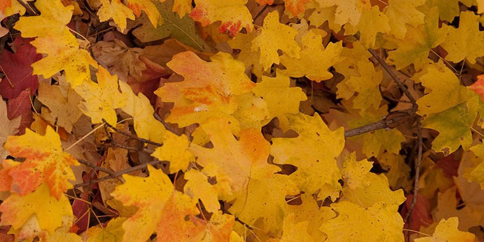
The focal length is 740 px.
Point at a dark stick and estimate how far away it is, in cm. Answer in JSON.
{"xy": [416, 174], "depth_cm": 69.2}
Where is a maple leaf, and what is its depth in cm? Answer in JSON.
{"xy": [204, 87], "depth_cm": 58.6}
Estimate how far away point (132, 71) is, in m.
0.688
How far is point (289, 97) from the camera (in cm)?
64.1
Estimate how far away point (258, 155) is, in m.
0.566
